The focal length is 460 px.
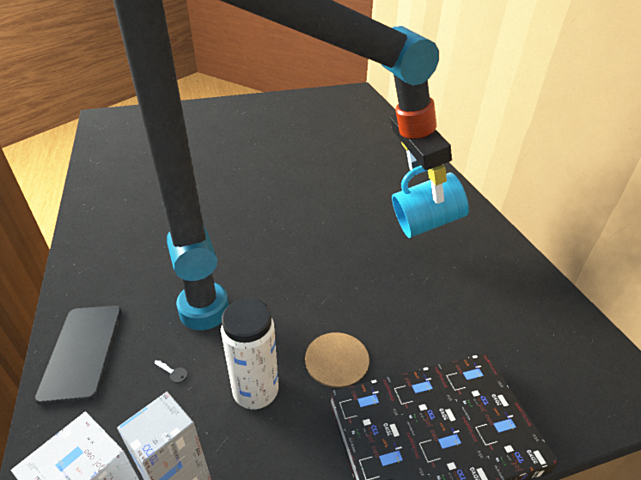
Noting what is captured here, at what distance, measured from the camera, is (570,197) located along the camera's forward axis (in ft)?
2.46

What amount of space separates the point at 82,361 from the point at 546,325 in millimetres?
683

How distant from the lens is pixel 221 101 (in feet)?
4.36

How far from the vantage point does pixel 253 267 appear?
0.79 m

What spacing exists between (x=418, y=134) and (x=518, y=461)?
428 millimetres

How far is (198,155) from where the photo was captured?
108.6 centimetres

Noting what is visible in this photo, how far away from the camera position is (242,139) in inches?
45.39

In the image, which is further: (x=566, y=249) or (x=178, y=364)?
(x=566, y=249)

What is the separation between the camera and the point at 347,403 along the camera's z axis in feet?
1.88

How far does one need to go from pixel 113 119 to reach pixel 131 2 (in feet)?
2.97

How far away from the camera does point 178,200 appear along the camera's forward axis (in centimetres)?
55.1

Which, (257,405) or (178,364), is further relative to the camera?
(178,364)

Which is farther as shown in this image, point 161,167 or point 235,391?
point 235,391

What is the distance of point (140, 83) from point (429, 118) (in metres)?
0.37

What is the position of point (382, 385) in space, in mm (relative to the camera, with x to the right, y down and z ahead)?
(81, 188, 592)

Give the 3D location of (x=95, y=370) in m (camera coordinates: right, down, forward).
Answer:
(-0.304, 0.177, 0.622)

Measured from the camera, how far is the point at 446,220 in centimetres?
74.3
